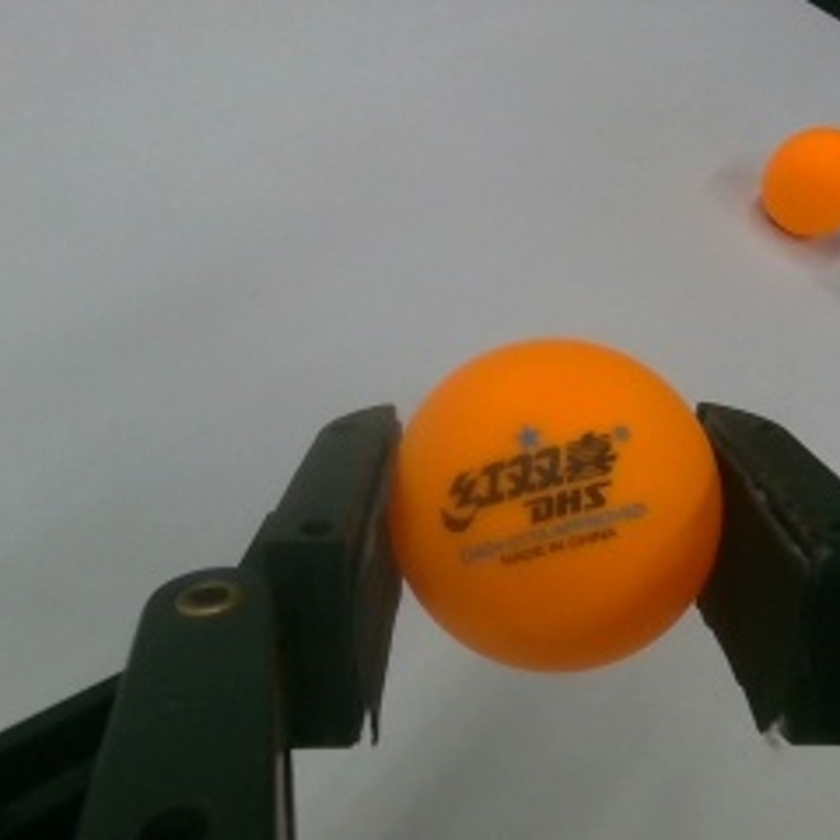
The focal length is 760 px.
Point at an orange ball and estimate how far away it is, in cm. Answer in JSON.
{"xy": [558, 477], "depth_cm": 6.9}
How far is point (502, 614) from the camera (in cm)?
7.9
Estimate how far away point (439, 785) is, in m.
0.16
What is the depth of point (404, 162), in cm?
27.5
